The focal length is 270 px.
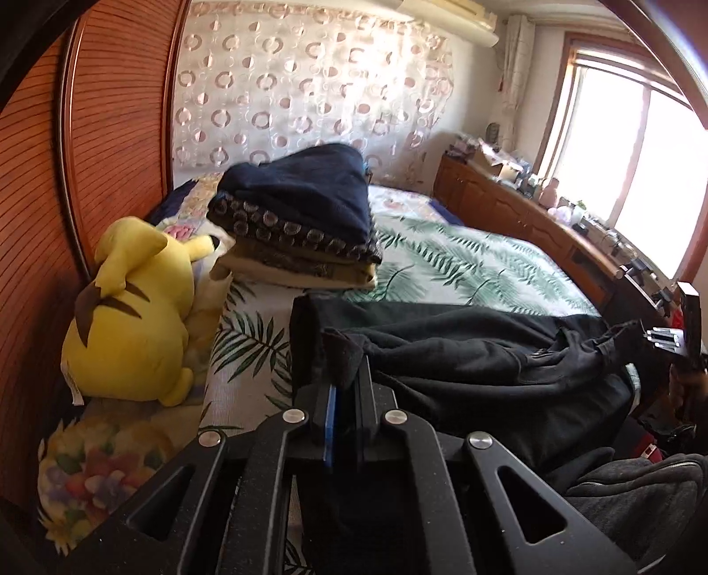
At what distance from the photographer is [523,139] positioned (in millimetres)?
1589

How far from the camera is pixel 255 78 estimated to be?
136.8 cm

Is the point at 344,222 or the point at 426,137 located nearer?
the point at 344,222

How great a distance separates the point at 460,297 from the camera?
1.086ft

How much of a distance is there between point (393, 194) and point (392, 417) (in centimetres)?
154.1

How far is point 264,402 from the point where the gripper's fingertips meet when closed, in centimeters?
8.9

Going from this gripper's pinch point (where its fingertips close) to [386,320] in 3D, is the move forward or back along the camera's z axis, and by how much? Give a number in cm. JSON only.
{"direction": "forward", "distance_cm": 10.6}

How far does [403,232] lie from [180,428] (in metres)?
0.472

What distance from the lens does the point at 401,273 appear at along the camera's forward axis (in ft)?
1.135

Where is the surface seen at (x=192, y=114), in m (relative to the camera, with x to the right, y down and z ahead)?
(-1.121, -1.321, 1.412)

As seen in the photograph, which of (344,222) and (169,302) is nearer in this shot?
(344,222)

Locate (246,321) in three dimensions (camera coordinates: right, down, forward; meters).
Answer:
(-0.091, 0.022, 0.235)

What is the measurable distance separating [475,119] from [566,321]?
2.418 m

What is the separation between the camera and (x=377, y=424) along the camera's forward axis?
7.6cm

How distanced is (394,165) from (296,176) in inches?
78.88

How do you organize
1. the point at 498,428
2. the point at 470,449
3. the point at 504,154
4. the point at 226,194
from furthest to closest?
the point at 504,154
the point at 226,194
the point at 498,428
the point at 470,449

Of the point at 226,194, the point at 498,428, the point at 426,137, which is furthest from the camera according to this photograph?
the point at 426,137

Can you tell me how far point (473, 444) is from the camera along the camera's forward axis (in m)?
0.063

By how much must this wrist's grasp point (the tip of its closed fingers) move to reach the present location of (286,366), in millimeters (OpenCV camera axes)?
(-49, 21, 80)

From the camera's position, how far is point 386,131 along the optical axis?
1.840m

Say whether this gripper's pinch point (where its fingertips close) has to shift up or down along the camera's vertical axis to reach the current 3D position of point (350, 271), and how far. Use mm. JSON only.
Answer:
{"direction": "up", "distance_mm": 61}

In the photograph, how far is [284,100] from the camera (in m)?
1.538

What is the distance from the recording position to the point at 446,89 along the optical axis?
1644 millimetres

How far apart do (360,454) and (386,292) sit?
0.824 feet

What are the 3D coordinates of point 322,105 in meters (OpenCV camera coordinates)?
(-0.184, -1.397, 1.627)

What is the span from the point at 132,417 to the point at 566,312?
73.4 centimetres

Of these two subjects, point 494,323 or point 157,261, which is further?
point 157,261
